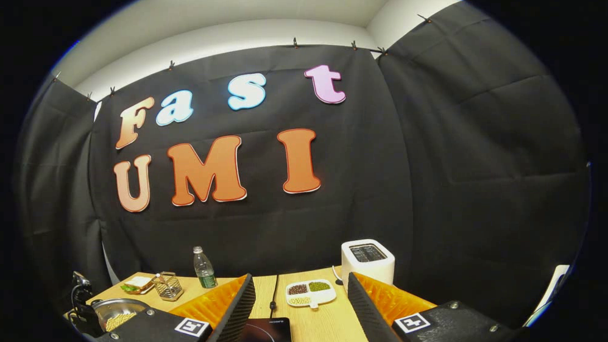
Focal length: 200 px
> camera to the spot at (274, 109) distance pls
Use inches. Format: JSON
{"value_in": 32.3}
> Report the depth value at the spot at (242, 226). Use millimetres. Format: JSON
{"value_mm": 743}
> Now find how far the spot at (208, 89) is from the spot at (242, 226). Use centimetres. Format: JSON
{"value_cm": 75.9}
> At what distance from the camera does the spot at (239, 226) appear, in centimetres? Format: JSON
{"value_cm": 74.1}
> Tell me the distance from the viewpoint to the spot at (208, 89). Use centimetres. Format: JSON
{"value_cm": 80.4}
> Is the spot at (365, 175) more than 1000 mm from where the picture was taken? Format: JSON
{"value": false}
